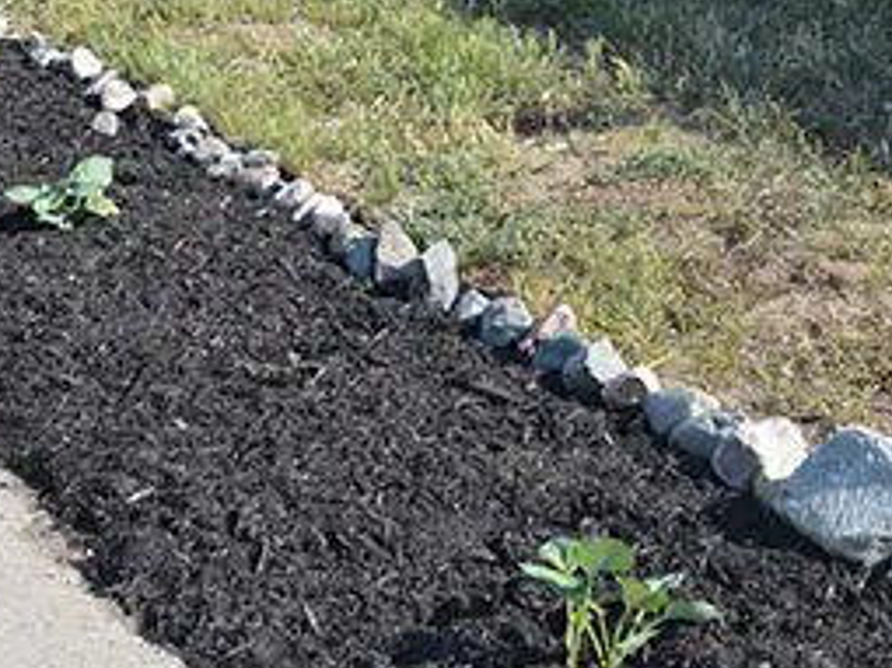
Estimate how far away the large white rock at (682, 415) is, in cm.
437.9
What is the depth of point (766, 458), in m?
4.113
